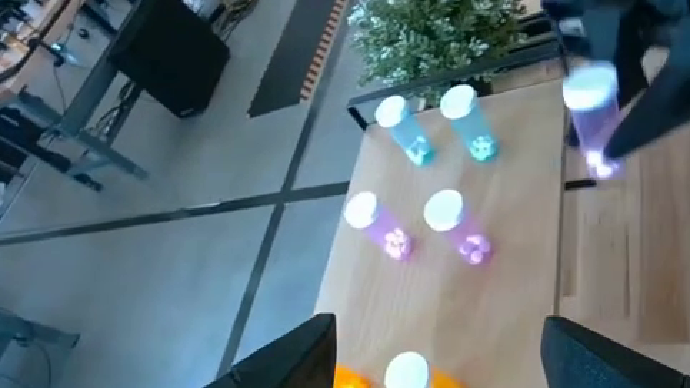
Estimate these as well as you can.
Query: If pixel rows were numbered from the bottom of the photo upward, which of the pink bottle @ column 449, row 218 or the orange bottle @ column 420, row 384 would sit on a higher-numbered row?
Result: The pink bottle
Query: Cutting away the image from the bottom up, is the orange bottle @ column 420, row 384 gone before the pink bottle @ column 449, row 218?
Result: Yes
